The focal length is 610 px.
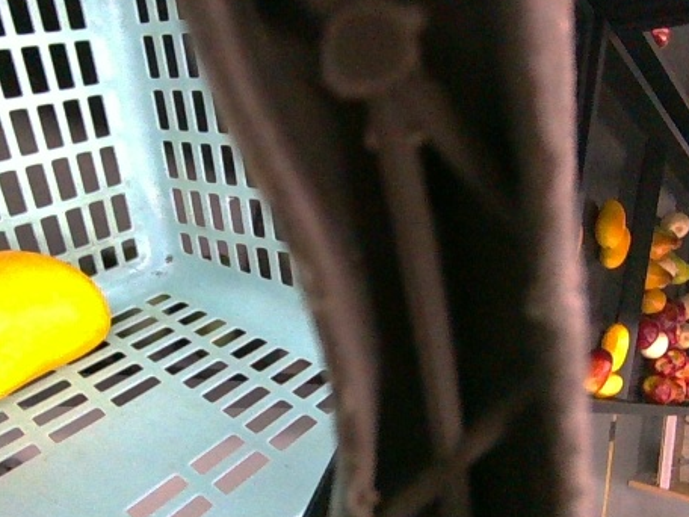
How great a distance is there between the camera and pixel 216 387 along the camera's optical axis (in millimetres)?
278

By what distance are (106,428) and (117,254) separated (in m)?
0.113

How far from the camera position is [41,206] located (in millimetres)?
299

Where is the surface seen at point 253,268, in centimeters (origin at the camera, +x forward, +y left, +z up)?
(32.6, 5.0, -0.6)

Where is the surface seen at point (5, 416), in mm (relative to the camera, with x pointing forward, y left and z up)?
(264, 152, -71)

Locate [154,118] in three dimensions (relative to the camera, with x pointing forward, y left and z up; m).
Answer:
(0.322, 0.101, 0.074)

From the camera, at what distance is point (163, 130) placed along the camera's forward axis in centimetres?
32.2

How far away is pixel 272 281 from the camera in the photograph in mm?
321

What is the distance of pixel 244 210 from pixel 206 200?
1.02 inches

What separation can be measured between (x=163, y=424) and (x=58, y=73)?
0.175 metres

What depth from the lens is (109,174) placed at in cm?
32.3

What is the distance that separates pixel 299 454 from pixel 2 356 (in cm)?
13.0

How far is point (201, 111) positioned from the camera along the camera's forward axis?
0.303 meters

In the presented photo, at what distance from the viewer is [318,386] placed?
27.5 centimetres

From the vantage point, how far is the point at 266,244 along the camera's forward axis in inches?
12.42

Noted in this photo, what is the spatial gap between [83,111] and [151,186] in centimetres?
5.4

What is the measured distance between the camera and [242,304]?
327 mm

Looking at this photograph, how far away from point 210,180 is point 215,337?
3.25 inches
